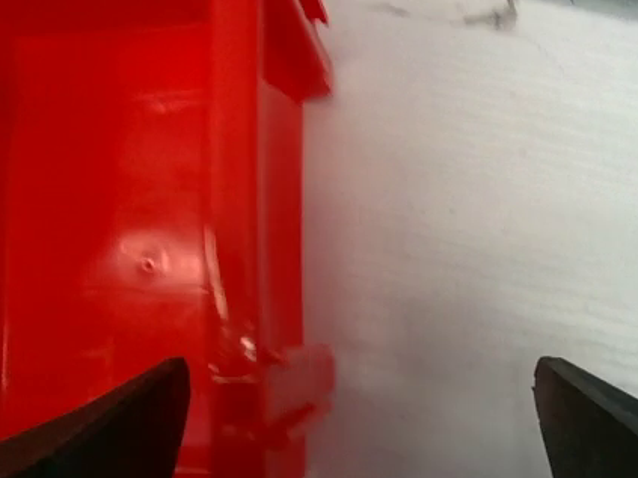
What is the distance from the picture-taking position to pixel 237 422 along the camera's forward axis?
0.11 m

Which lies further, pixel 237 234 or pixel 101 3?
pixel 101 3

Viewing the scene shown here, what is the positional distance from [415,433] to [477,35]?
11.3 cm

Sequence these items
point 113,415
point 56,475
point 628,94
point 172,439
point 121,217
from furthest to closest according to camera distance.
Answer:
point 121,217
point 628,94
point 172,439
point 113,415
point 56,475

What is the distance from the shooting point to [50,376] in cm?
19.1

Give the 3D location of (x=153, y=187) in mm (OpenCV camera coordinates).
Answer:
(-51, -16, 191)

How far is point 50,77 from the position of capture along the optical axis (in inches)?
8.08

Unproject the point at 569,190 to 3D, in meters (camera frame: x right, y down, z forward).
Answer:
(0.068, -0.013, 0.158)

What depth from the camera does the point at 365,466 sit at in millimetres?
159

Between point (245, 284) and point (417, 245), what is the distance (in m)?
0.07

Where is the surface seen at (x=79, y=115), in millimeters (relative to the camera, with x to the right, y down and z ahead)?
(-77, -39, 201)

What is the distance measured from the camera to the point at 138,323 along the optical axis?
0.19 m

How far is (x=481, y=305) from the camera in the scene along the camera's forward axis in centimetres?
15.9

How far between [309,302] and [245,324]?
0.199 feet

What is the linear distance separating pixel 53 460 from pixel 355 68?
12.9cm

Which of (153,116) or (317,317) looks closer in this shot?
(317,317)

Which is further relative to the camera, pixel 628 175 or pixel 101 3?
pixel 101 3

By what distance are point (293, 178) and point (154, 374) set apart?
0.215 ft

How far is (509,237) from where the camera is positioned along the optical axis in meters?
0.16

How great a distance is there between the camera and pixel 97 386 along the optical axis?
0.19m

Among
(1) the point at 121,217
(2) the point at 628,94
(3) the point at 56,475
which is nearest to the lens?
(3) the point at 56,475

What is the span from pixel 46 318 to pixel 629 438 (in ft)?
0.56

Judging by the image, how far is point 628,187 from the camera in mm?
155
